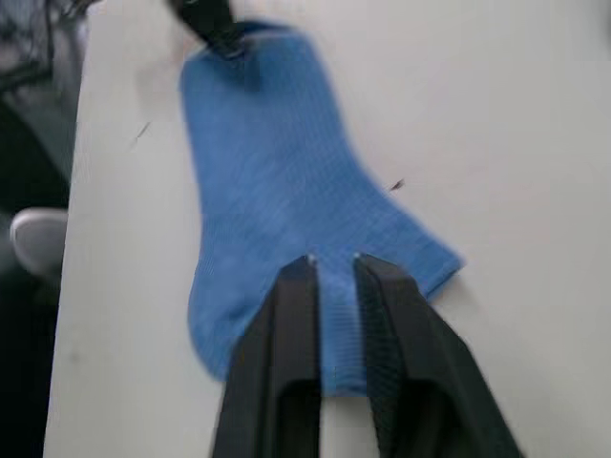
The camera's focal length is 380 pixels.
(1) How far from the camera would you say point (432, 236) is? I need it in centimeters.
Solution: approx. 14 cm
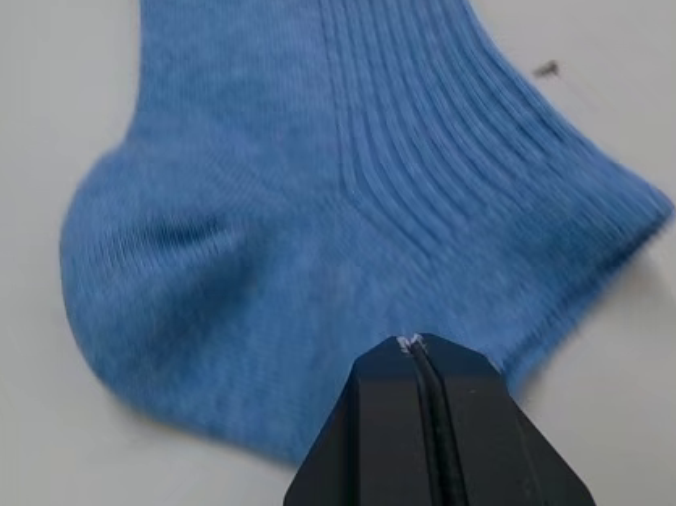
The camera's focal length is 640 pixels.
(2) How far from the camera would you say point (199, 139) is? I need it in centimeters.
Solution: approx. 13 cm
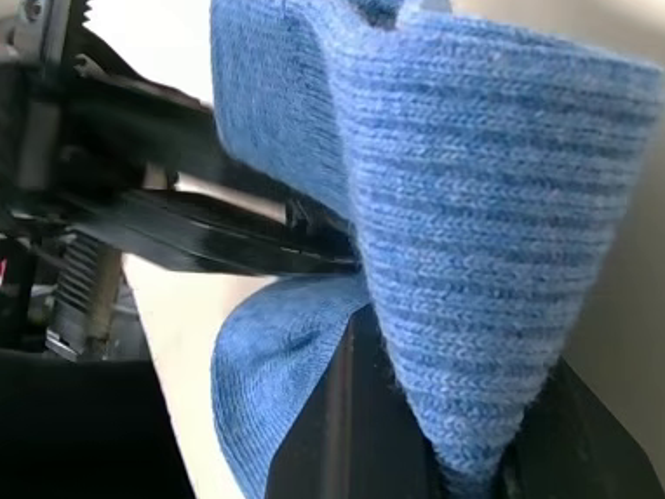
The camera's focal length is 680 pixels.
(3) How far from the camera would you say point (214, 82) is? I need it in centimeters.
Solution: approx. 13 cm
